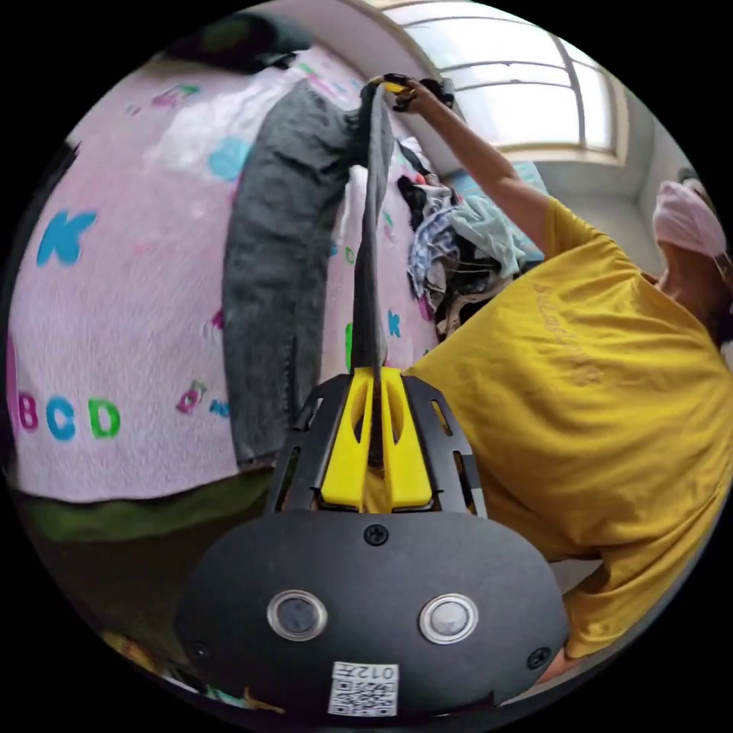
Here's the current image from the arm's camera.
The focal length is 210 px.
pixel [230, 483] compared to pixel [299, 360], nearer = Pixel [230, 483].
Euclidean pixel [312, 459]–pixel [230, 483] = 223 millimeters.
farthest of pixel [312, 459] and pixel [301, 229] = Pixel [301, 229].
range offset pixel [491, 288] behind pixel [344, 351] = 522 millimeters.
